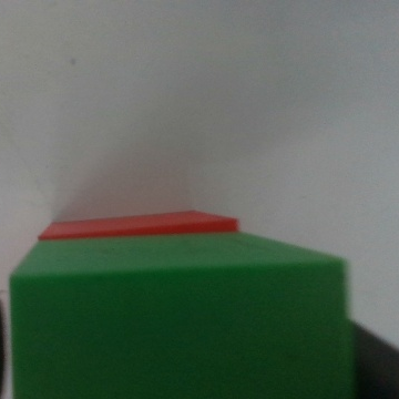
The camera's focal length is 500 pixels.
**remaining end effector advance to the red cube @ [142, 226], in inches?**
1.5in.

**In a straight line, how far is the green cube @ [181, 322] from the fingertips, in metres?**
0.048m.

